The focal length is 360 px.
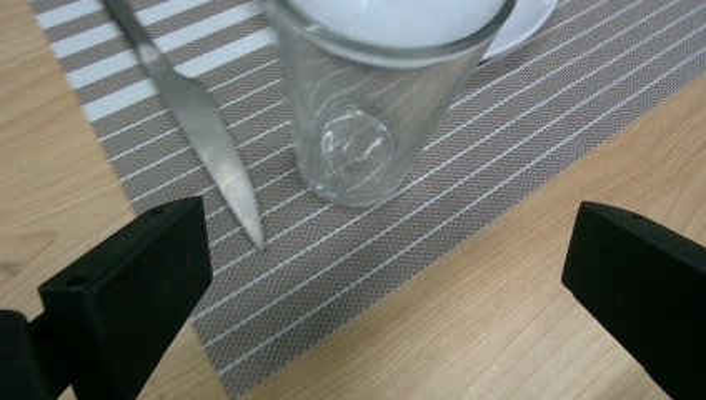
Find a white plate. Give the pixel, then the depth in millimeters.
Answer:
[525, 29], 205 millimeters

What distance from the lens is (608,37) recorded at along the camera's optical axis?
0.230 metres

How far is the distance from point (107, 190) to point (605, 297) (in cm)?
19.9

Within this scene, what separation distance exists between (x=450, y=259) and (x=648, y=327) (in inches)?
4.20

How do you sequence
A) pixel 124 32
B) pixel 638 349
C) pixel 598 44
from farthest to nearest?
pixel 598 44 > pixel 124 32 > pixel 638 349

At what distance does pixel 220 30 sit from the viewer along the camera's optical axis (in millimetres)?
207

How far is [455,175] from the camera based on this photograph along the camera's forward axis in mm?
190

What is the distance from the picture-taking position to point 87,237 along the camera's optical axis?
0.539 feet

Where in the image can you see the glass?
(367,107)

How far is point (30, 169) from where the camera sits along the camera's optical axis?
172mm

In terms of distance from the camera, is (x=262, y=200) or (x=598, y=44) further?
(x=598, y=44)

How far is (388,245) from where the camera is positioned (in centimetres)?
17.5

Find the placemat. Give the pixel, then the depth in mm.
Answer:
(515, 142), 199 mm

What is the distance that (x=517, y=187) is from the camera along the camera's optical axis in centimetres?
19.1

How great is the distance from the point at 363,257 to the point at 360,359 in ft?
0.147

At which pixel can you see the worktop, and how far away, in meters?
[465,332], 0.165 meters

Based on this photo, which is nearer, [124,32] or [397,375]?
[397,375]

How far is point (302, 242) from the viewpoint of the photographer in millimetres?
172

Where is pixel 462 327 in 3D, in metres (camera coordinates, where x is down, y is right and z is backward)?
(0.058, 0.050, -0.165)

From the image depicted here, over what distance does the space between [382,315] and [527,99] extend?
149 mm

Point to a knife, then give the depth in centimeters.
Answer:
(195, 125), 18.3 centimeters

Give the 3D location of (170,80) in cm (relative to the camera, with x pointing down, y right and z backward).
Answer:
(-6.3, -9.7, -19.1)
